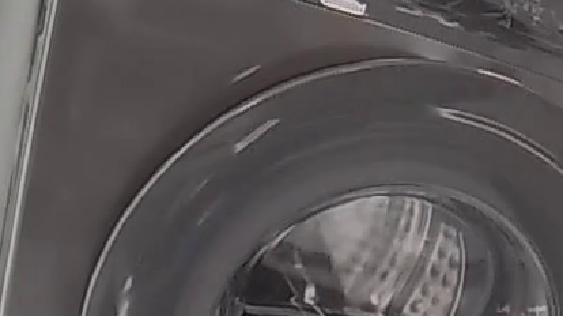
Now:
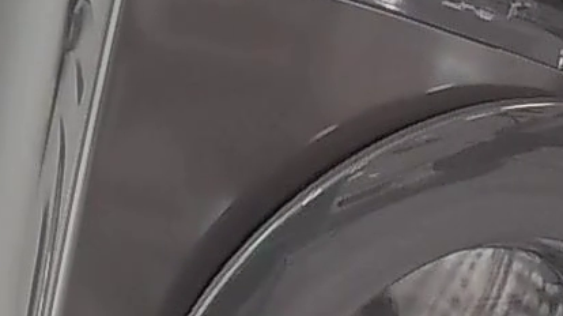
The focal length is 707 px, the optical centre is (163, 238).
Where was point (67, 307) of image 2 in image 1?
[24, 227]
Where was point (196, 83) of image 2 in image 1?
[119, 50]
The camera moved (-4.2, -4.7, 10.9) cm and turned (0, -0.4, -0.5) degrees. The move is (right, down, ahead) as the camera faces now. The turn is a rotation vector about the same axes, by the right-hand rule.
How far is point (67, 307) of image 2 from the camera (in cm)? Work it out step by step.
In image 1: (24, 227)
Lens distortion: small
With the camera's turn undone = (24, 227) rotated by (0, 0.4, 0.5) degrees = (29, 226)
Shift in y = 226 - 307 = -81 px
Pixels from centre = 226 - 238 = -12 px
Depth = (focal length * move down - pixels from centre * move ahead) / shift = (707 * (-4.7) - (-12) * 10.9) / (-81) = (-3322.9 - (-130.8)) / (-81) = -3192.1 / (-81) = 39.4 cm
